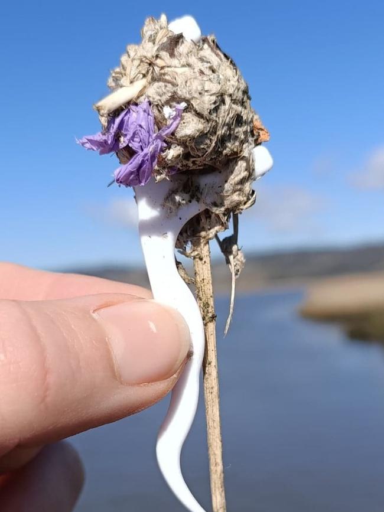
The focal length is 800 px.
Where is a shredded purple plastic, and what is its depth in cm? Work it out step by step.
Location: (136, 140)
Opposite edges: (100, 154), (184, 106)
Size in the image = √((184 − 100)² + (154 − 106)²) = 97 px
Actual size ≈ 1.7 cm
Depth = focal length × actual size ÷ size in the image = 800 × 1.7 ÷ 97 = 14.0 cm
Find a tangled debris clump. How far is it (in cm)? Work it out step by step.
Location: (199, 124)
Opposite edges: (153, 18), (226, 227)
Size in the image = √((226 − 153)² + (227 − 18)²) = 221 px
Actual size ≈ 3.9 cm
Depth = focal length × actual size ÷ size in the image = 800 × 3.9 ÷ 221 = 14.1 cm
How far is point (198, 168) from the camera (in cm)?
14.7
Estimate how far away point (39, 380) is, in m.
0.137
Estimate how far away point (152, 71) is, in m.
0.139
